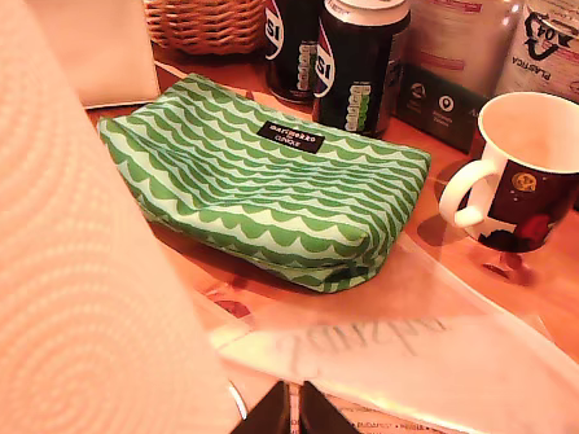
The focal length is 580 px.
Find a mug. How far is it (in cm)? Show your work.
Location: (539, 143)
Opposite edges: (479, 240), (565, 98)
Size in pixels = sqrt((565 - 479)**2 + (240 - 98)**2) = 166 px
True size ~ 10.8 cm
Distance = focal length * true size / size in pixels = 580 * 10.8 / 166 = 37.7 cm
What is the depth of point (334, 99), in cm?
44.9
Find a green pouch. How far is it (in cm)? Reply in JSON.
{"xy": [308, 201], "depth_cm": 37.2}
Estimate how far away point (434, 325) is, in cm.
36.9
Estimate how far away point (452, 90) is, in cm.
45.8
